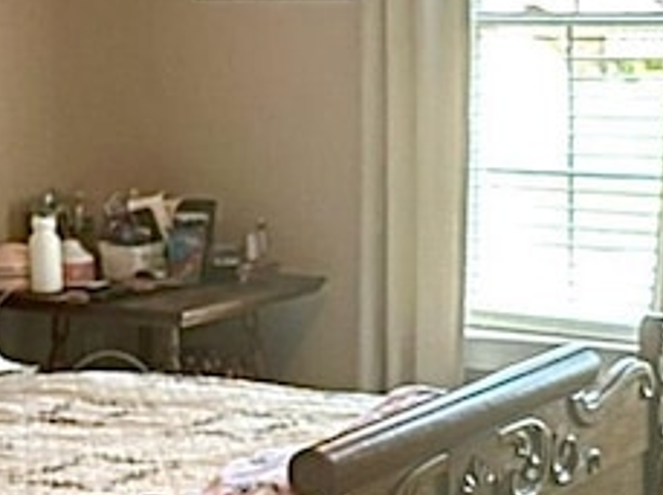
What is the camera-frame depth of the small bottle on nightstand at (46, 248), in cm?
448.4
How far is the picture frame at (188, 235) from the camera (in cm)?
469.1
